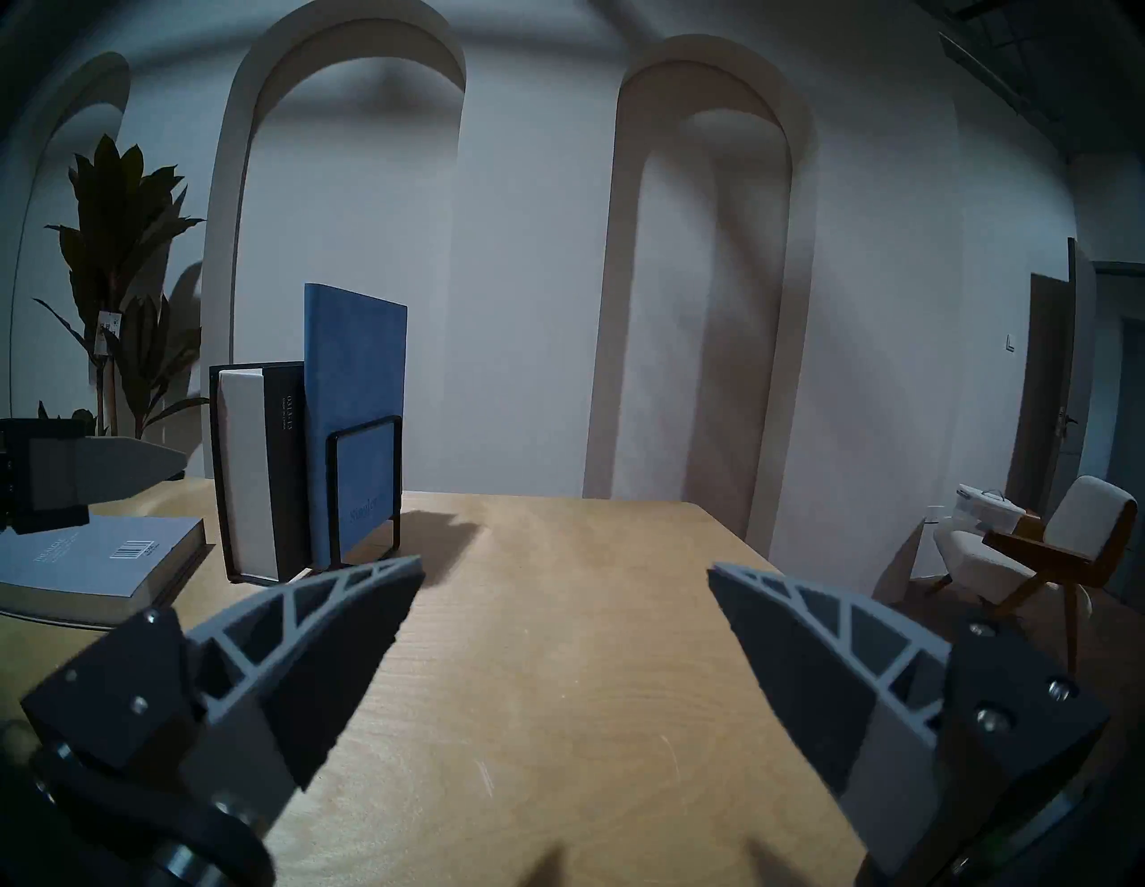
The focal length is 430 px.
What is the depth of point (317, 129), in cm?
132.8
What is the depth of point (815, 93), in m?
1.386
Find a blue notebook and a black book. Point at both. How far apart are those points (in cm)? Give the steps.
Blue notebook: pixel (351, 331), depth ≈ 32.2 cm
Black book: pixel (256, 399), depth ≈ 25.6 cm
Gap across the image ≈ 6.6 cm
Depth gap = 32.2 - 25.6 = 6.6 cm
Straight-line distance = √(gap across the image² + depth gap²) = √(6.6² + 6.6²) = 9.3 cm
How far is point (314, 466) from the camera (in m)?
0.303
